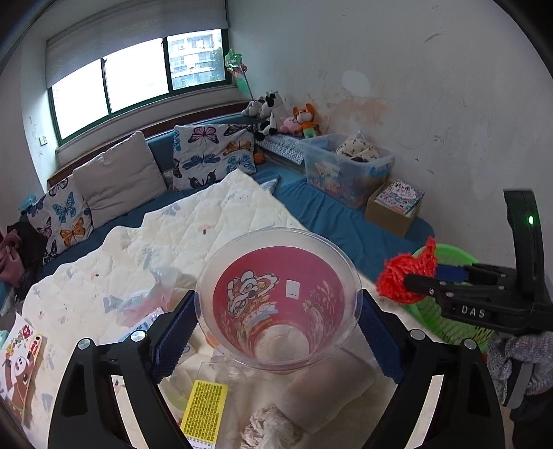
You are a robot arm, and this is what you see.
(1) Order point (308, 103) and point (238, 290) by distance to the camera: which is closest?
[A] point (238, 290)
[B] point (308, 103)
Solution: A
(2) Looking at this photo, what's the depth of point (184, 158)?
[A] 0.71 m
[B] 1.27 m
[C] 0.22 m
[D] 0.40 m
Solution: B
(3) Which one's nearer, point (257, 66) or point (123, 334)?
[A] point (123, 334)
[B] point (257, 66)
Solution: A
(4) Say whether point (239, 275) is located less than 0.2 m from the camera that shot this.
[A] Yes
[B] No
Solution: A
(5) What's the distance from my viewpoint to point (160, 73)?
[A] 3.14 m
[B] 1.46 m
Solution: B
